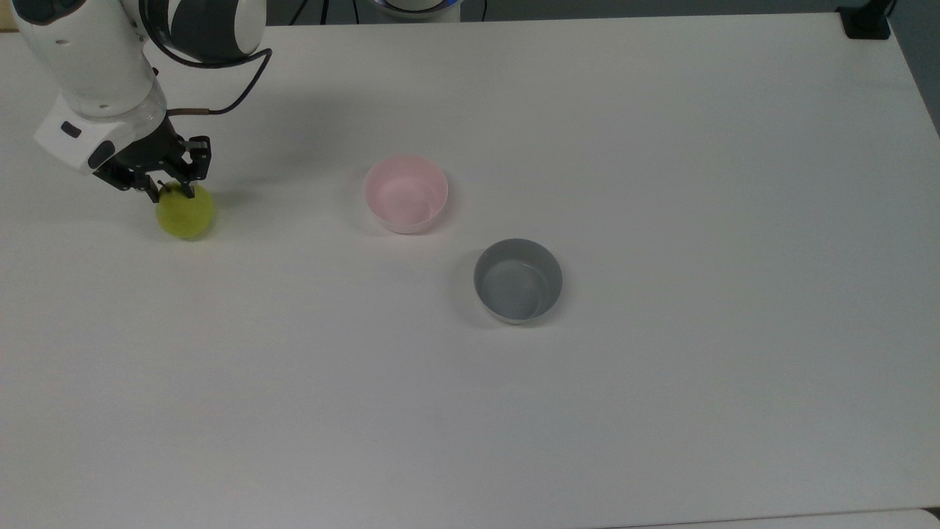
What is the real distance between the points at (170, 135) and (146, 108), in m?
0.08
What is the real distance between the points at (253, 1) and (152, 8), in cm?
9.0
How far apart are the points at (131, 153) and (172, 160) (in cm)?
7.1
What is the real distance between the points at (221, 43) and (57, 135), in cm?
19.2
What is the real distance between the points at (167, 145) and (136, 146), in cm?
3.9
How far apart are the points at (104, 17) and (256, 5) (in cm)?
13.2
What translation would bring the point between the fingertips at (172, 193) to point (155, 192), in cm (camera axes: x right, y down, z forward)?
-1.6, 0.0, -1.6
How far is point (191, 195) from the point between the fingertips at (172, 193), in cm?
2.8
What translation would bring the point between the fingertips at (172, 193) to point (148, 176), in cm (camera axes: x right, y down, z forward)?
-1.6, -1.8, -3.3
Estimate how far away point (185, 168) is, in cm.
82.4
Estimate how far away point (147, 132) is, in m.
0.68
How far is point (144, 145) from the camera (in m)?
0.70
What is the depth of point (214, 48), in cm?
61.6
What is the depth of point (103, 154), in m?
0.66
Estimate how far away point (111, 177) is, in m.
0.78
